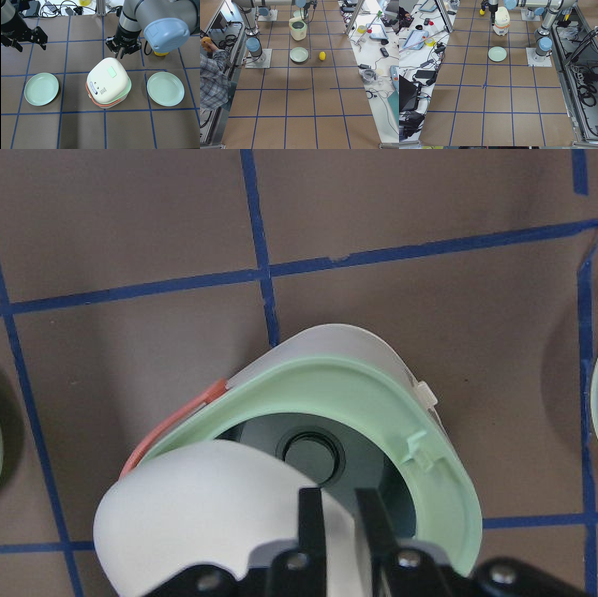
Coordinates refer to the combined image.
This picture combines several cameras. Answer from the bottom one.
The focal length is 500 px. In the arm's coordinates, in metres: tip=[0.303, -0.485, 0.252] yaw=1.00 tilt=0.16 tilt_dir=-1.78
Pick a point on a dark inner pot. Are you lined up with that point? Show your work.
Dark inner pot: at (320, 452)
Going straight down, the gripper lands at: (338, 514)
Offset right in the image ≈ -0.030 m
Offset up in the image ≈ -0.063 m, ignoring height (the point only appears above the landing spot because of the viewpoint)
Image right, in the arm's axes = (cos(yaw), sin(yaw)) = (cos(1.00), sin(1.00)) = (0.540, 0.841)
Image up, in the arm's axes = (-sin(yaw), cos(yaw)) = (-0.841, 0.540)
Move = offset right * image right + offset up * image up = -0.030 * (0.540, 0.841) + (-0.063) * (-0.841, 0.540) = (0.037, -0.059) m
Target = tip + move = (0.303, -0.485) + (0.037, -0.059) = (0.340, -0.544) m
Length of the move = sqrt(0.037^2 + (-0.059)^2) = 0.070 m
Lined up (within 0.02 m)? 0.070 >= 0.02, so no
